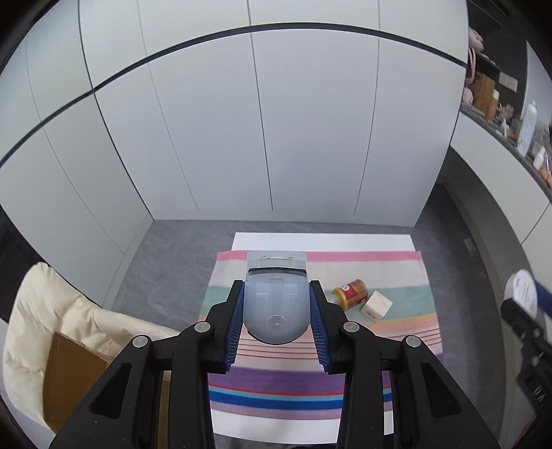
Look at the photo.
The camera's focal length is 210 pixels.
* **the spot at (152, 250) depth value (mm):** 1193
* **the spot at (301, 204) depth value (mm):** 1141
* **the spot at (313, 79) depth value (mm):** 634
